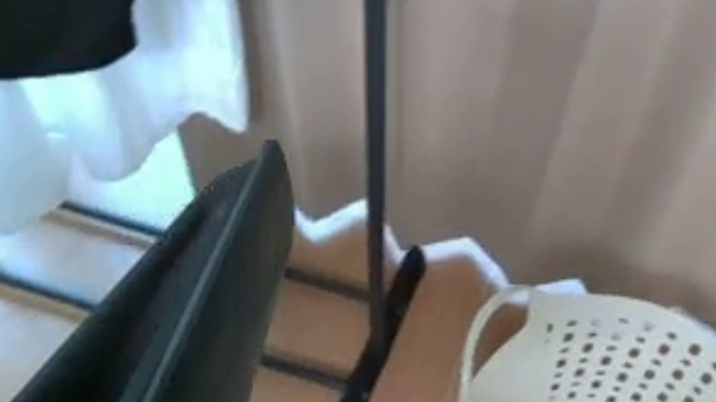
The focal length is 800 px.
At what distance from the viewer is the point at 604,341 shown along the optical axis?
1.092 metres

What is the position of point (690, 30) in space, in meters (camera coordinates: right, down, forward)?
(0.385, -0.201, 0.870)

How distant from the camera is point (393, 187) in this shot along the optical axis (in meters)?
1.336

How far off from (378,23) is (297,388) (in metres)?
0.699

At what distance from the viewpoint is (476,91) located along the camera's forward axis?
1.094 metres

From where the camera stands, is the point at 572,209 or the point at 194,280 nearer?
the point at 194,280

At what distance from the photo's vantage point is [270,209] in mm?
151

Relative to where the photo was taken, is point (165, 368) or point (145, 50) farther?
point (145, 50)

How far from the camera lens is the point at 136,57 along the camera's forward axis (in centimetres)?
105.2

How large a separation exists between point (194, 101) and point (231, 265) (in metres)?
1.069

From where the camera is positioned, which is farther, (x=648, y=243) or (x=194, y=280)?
(x=648, y=243)

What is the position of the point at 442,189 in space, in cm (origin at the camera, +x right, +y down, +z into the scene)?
(14.1, -1.9, 129.6)

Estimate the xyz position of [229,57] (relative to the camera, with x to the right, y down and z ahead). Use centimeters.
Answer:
(-16.3, -19.1, 111.0)

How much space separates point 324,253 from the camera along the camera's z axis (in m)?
1.457

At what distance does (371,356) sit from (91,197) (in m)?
0.553

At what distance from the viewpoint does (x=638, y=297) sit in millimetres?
1327

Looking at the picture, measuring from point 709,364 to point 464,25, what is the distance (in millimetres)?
574

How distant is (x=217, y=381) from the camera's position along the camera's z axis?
12.5cm

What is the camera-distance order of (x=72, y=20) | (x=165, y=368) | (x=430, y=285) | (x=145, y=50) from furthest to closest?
(x=430, y=285) → (x=145, y=50) → (x=72, y=20) → (x=165, y=368)

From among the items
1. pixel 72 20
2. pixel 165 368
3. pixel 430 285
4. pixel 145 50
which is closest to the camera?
pixel 165 368

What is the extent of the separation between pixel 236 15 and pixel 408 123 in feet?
0.933

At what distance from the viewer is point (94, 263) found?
4.718ft

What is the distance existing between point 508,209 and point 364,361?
1.105 ft
